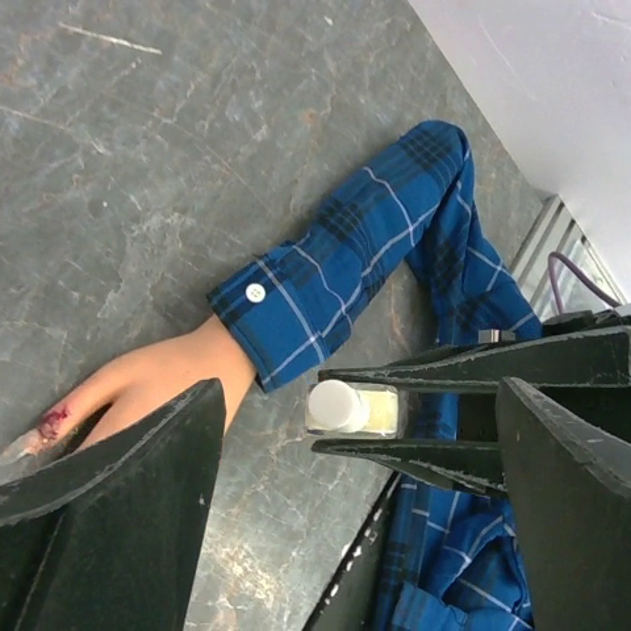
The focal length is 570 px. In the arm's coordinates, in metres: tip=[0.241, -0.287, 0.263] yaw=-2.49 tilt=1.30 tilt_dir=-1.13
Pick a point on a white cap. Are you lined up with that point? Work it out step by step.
White cap: at (337, 406)
Going straight down, the gripper lands at: (106, 464)
Error right in the picture ≈ 0.015 m
Error up in the picture ≈ 0.001 m
Picture right, in the arm's axes = (cos(yaw), sin(yaw)) = (cos(-2.49), sin(-2.49)) = (-0.795, -0.606)
Picture up, in the arm's axes = (-sin(yaw), cos(yaw)) = (0.606, -0.795)
Move = error right × picture right + error up × picture up = 0.015 × (-0.795, -0.606) + 0.001 × (0.606, -0.795) = (-0.011, -0.010) m
Target = tip + move = (0.241, -0.287) + (-0.011, -0.010) = (0.230, -0.297) m
Length of the move = √((-0.011)² + (-0.010)²) = 0.015 m
Lined up (within 0.02 m)? 0.015 < 0.02, so yes
